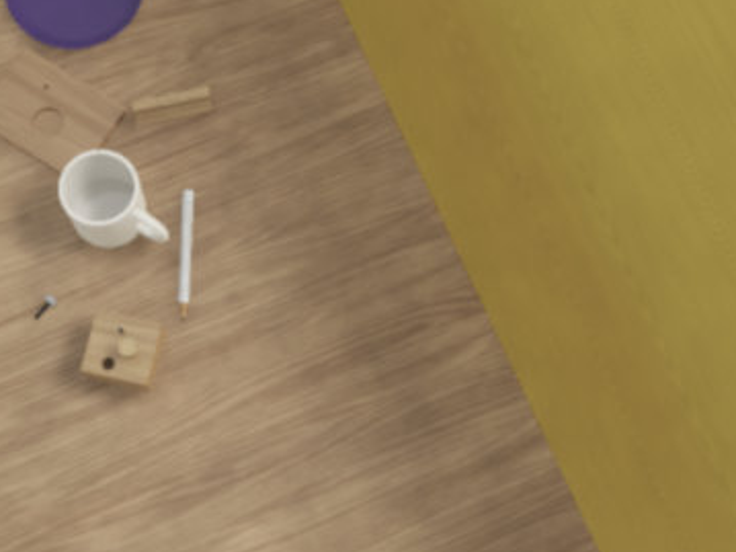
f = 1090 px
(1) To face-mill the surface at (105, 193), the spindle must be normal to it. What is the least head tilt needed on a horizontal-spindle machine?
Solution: approximately 90°
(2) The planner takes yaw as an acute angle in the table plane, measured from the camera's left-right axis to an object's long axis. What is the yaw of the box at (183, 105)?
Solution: approximately 15°
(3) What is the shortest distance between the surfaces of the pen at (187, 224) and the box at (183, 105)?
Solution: approximately 8.1cm
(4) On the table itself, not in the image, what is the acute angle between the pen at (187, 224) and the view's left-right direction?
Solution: approximately 90°
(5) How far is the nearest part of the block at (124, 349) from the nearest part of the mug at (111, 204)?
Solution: approximately 7.2cm
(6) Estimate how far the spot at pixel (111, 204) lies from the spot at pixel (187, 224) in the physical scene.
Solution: approximately 8.1cm
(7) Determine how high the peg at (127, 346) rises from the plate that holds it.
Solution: approximately 1.9cm
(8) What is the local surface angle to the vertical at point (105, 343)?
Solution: approximately 90°
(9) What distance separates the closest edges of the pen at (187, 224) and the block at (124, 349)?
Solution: approximately 1.9cm
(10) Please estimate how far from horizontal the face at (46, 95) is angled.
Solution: approximately 1°
